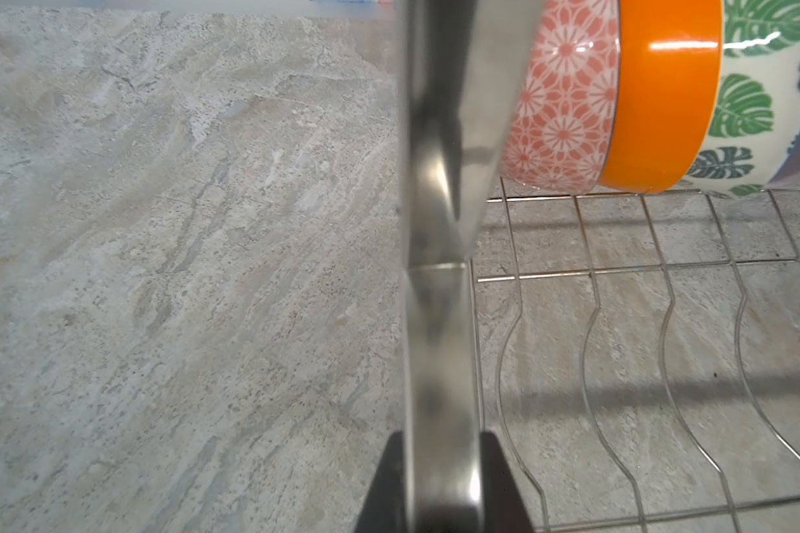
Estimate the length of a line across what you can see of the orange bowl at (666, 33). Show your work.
Actual size ≈ 3.1 cm
Edge pixels: (619, 31), (722, 32)
Size in pixels = √((722 - 619)² + (32 - 31)²) = 103 px
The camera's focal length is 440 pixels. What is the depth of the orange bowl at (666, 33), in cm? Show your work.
Distance from the camera = focal length × actual size / size in pixels = 440 × 3.1 / 103 = 13.2 cm
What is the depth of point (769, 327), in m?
0.241
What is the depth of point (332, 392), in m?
0.208
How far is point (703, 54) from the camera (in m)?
0.136
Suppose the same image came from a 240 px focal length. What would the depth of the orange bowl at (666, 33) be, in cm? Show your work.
Distance from the camera = focal length × actual size / size in pixels = 240 × 3.1 / 103 = 7.2 cm
